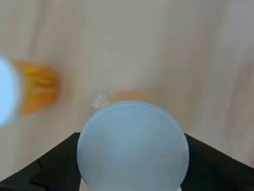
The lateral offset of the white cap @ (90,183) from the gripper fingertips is 1.7 centimetres left.
